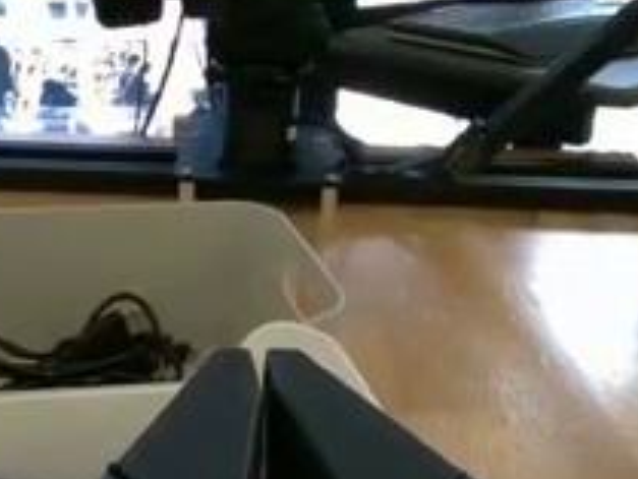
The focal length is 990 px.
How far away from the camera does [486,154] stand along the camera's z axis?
77.0 centimetres

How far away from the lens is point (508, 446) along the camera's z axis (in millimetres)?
465

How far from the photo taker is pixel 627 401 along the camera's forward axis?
1.691 feet

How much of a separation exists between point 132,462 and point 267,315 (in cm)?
41.8

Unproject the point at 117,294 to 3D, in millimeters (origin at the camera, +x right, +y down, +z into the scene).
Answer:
(-101, 27, 486)

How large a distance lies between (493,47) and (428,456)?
92.1 cm

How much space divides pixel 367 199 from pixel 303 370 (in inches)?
26.80

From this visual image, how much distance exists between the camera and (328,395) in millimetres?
93

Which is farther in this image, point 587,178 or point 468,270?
point 587,178

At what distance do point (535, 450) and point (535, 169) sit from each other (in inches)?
15.55

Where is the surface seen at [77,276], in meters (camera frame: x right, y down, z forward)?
(-0.121, 0.018, 0.482)

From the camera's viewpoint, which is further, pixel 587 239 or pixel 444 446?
pixel 587 239

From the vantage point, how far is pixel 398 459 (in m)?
0.08

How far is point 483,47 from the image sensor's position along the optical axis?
0.97m

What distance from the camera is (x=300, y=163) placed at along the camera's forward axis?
77.6cm

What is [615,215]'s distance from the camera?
79.1 centimetres

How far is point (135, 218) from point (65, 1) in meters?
3.08

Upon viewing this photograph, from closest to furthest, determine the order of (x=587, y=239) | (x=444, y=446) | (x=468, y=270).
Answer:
(x=444, y=446) → (x=468, y=270) → (x=587, y=239)

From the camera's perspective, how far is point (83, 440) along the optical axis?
0.36 metres

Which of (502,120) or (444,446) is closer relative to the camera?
(444,446)

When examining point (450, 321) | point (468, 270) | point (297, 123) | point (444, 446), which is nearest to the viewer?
point (444, 446)

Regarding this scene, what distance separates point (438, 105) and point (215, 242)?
55.5 centimetres

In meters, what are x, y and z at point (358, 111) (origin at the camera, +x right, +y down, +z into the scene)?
(0.038, -0.136, 1.066)
